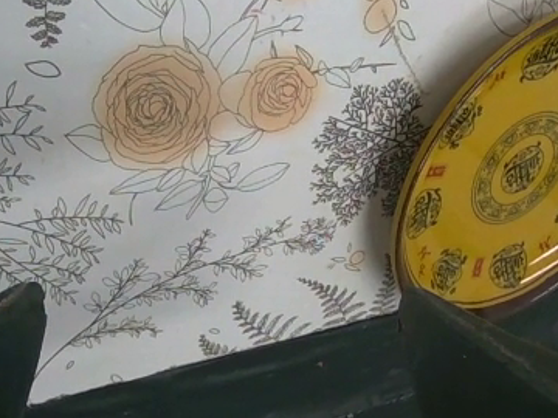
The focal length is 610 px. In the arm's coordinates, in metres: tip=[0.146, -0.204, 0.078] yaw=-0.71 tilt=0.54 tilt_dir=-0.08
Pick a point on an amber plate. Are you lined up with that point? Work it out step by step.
Amber plate: at (546, 147)
Where the gripper would land: (138, 187)
Error right in the picture ~ 0.180 m
Error up in the picture ~ -0.016 m, after correcting for the viewing angle (in raw pixels, the point is above the landing spot)
Picture right, in the arm's axes = (cos(yaw), sin(yaw)) = (cos(-0.71), sin(-0.71)) = (0.758, -0.652)
Picture up, in the arm's axes = (-sin(yaw), cos(yaw)) = (0.652, 0.758)
Move = error right * picture right + error up * picture up = 0.180 * (0.758, -0.652) + (-0.016) * (0.652, 0.758) = (0.126, -0.129) m
Goal = tip + move = (0.146, -0.204) + (0.126, -0.129) = (0.272, -0.333) m
Distance to move = sqrt(0.126**2 + (-0.129)**2) = 0.180 m
Lined up (within 0.02 m)? 0.180 >= 0.02, so no
